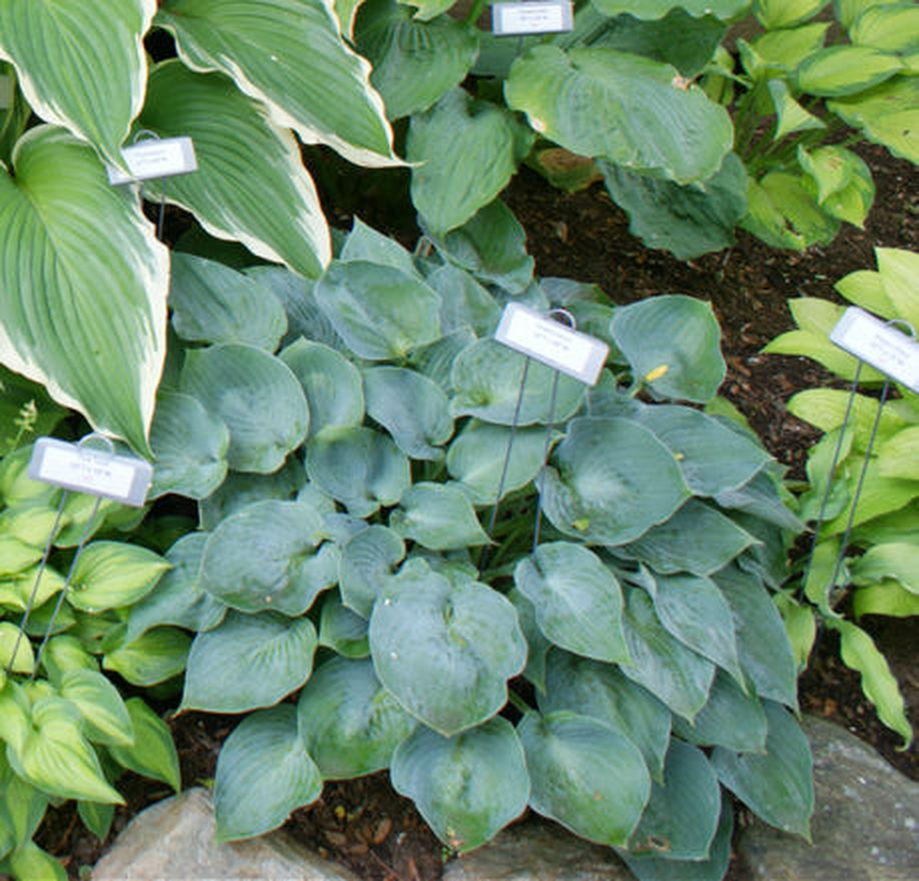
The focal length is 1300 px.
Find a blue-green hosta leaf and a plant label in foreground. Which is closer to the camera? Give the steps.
Blue-green hosta leaf: at (622, 110), depth ≈ 121.3 cm
Plant label in foreground: at (90, 472), depth ≈ 91.1 cm
Compare the depths: 91.1 < 121.3
Closer: plant label in foreground
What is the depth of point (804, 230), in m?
1.429
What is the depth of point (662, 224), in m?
1.398
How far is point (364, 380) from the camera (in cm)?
110.7
